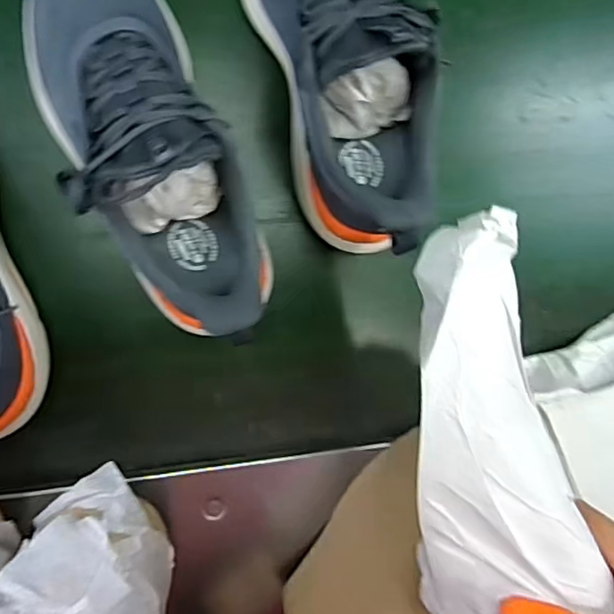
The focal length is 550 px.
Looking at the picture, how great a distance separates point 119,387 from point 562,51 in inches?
20.15

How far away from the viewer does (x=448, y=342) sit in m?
0.270

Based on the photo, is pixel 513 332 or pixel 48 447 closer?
pixel 513 332

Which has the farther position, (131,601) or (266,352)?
(266,352)

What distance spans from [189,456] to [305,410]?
106mm

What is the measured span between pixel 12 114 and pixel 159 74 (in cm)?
17.2

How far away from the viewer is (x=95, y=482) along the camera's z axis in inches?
15.15

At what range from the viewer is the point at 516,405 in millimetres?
288

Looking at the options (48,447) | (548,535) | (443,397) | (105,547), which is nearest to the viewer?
(443,397)

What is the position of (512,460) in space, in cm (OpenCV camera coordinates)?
(9.7, 7.2, 29.0)

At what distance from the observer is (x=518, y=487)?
0.967 ft

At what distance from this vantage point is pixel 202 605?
0.563m

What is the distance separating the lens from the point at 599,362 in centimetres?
52.0

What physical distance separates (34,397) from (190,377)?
12.7 cm

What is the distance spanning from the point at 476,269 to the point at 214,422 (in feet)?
0.961

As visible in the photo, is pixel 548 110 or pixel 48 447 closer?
pixel 48 447

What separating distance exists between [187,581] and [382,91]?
0.491 metres

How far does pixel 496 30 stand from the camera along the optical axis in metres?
0.509

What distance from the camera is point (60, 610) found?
1.085 ft

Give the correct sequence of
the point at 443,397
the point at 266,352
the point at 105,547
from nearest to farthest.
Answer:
the point at 443,397
the point at 105,547
the point at 266,352

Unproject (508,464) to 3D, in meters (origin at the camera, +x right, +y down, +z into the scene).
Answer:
(0.095, 0.073, 0.289)

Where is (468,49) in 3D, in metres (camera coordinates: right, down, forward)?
(0.150, -0.244, 0.508)

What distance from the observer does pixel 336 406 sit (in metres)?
0.507
